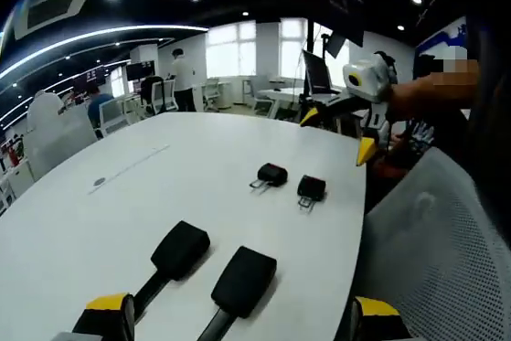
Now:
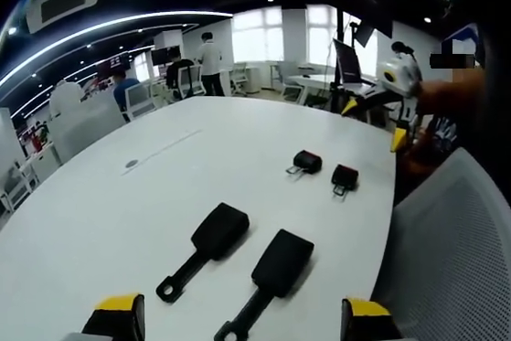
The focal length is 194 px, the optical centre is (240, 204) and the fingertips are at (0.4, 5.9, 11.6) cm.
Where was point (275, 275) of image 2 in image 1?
[237, 294]
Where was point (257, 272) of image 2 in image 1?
[217, 292]
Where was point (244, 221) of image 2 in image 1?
[204, 239]
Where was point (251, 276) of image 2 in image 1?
[211, 296]
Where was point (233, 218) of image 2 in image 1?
[193, 236]
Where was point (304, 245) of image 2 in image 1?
[266, 261]
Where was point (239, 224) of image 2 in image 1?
[199, 242]
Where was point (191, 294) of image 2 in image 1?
[153, 316]
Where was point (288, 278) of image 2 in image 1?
[251, 297]
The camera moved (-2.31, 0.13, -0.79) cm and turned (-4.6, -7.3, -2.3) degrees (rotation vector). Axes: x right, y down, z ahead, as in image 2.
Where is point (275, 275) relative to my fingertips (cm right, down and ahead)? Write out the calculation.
In image 1: (237, 294)
Lens distortion: too large to triangulate
Depth by eye: about 20.2 cm
Right of the camera: about 3.9 cm
Down from the camera: about 7.8 cm
From the fingertips = (right, down, depth) - fingertips = (3.9, 7.8, 20.2) - (0.4, 5.9, 11.6) = (3.5, 1.9, 8.6) cm
Between the fingers? no
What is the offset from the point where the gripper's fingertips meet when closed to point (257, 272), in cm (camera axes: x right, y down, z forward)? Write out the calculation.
In image 1: (217, 292)
Lens distortion: too large to triangulate
Depth by eye: about 20.9 cm
Right of the camera: about 1.9 cm
Down from the camera: about 7.7 cm
From the fingertips = (right, down, depth) - fingertips = (1.9, 7.7, 20.9) - (0.4, 5.9, 11.6) = (1.5, 1.8, 9.3) cm
Between the fingers? no
